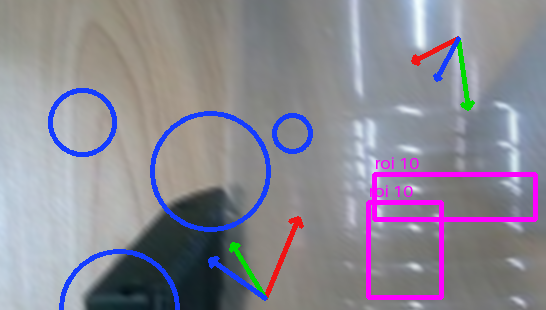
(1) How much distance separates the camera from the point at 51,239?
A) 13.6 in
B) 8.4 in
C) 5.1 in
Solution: B
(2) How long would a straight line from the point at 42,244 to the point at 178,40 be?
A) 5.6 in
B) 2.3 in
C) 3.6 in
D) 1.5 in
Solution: C
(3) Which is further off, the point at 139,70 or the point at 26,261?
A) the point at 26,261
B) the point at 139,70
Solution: B
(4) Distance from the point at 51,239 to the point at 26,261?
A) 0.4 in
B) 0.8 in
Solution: A
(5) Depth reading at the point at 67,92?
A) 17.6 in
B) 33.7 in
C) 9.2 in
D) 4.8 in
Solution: C
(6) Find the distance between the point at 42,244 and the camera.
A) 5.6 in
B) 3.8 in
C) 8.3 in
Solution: C
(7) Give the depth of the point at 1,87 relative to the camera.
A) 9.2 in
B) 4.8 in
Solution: A
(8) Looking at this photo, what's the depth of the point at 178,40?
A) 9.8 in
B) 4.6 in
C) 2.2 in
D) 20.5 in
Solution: A
